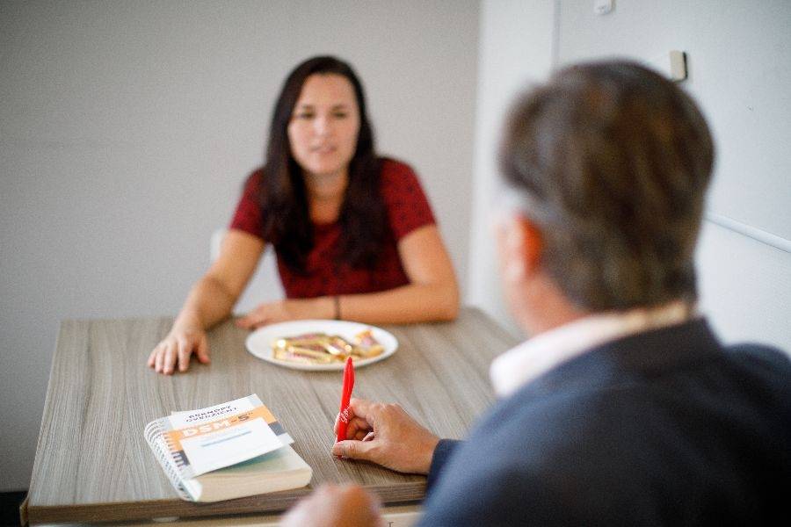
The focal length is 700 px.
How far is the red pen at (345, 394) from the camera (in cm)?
110.5
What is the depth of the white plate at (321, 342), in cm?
163.8
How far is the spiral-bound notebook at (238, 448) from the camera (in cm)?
100.1
